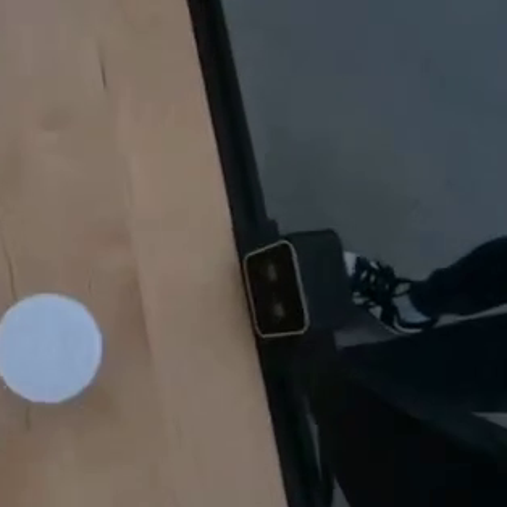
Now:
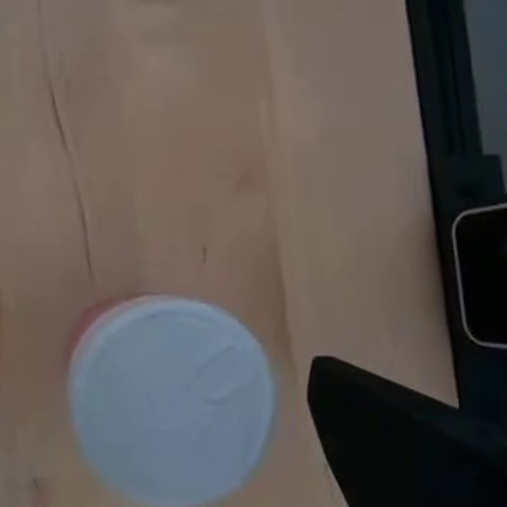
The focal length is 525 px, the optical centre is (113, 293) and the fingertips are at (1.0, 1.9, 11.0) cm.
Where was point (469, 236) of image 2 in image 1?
[252, 269]
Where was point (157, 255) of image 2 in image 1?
[59, 286]
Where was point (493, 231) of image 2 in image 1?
[262, 265]
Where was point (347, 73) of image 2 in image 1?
[178, 173]
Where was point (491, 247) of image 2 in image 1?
[262, 275]
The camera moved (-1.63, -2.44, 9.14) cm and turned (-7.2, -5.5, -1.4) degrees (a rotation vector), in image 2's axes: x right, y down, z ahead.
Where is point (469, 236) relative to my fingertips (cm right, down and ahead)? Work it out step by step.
Same point in image 1: (252, 269)
Lens distortion: small
Corrected for the turn = (252, 269) rotated by (7.2, 5.5, 1.4) degrees = (311, 205)
Parallax in x = 311 - 469 = -158 px
Pixels from centre = 311 - 113 = 198 px
Depth = (focal length * move right - pixels from centre * move ahead) / parallax = (525 * (-1.63) - 198 * 9.14) / (-158) = (-855.75 - 1809.72) / (-158) = -2665.47 / (-158) = 16.9 cm
Right of the camera ~ 11.6 cm
Down from the camera ~ -1.9 cm
From the fingertips = (right, down, depth) - fingertips = (11.6, -1.9, 16.9) - (1.0, 1.9, 11.0) = (10.6, -3.8, 5.9) cm
Between the fingers? no
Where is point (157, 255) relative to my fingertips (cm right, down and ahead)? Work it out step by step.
Same point in image 1: (59, 286)
Lens distortion: small
Corrected for the turn = (59, 286) rotated by (7.2, 5.5, 1.4) degrees = (110, 219)
Parallax in x = 110 - 157 = -47 px
Pixels from centre = 110 - 113 = -3 px
Depth = (focal length * move right - pixels from centre * move ahead) / parallax = (525 * (-1.63) - (-3) * 9.14) / (-47) = (-855.75 - (-27.42)) / (-47) = -828.33 / (-47) = 17.6 cm
Right of the camera = (x - centre x) * depth / focal length = (157 - 113) * 17.6 / 525 = 1.5 cm
Down from the camera = (y - centre y) * depth / focal length = (255 - 293) * 17.6 / 525 = -1.3 cm
From the fingertips = (right, down, depth) - fingertips = (1.5, -1.3, 17.6) - (1.0, 1.9, 11.0) = (0.5, -3.2, 6.6) cm
Between the fingers? no
